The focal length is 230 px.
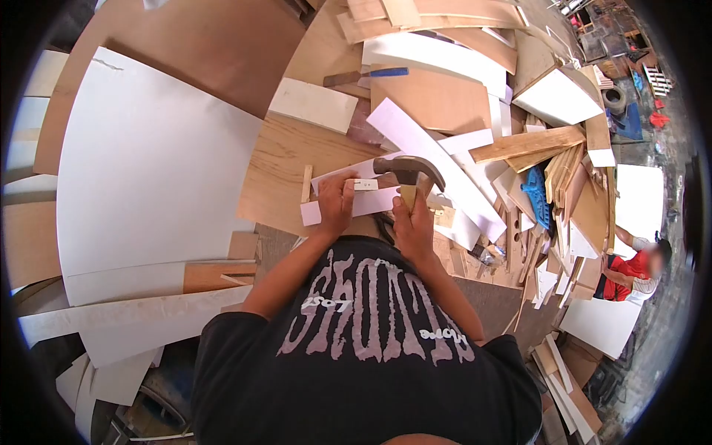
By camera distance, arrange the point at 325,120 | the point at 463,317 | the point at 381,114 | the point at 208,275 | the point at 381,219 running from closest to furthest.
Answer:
the point at 463,317 < the point at 381,114 < the point at 325,120 < the point at 381,219 < the point at 208,275

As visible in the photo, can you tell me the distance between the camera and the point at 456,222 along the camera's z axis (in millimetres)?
670

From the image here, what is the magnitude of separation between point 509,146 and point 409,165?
48.0 cm

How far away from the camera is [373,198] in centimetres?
62.2

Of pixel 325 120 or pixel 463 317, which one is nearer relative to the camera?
pixel 463 317

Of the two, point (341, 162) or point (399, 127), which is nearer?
point (399, 127)

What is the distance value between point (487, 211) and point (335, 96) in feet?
1.958

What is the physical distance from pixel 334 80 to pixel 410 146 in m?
0.291

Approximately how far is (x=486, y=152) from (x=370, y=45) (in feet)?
1.592

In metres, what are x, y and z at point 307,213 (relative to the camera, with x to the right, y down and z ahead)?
(-0.127, -0.002, 0.620)

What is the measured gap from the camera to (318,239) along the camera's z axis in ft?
1.545

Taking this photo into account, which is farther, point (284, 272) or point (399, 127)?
point (399, 127)

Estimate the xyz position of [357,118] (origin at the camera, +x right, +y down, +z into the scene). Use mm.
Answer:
(10, -263, 585)

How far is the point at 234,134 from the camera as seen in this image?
1036 millimetres

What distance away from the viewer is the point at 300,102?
0.586 m

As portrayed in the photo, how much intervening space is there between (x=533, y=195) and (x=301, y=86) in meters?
0.821

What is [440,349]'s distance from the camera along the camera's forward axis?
22.6 centimetres

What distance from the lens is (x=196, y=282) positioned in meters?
0.954

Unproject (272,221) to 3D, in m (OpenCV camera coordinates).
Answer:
(-0.228, 0.020, 0.614)

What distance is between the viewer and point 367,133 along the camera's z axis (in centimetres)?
60.1

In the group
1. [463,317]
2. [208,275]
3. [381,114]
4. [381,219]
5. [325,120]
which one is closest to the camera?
[463,317]

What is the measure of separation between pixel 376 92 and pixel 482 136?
1.129 feet

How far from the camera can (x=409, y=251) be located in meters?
0.393
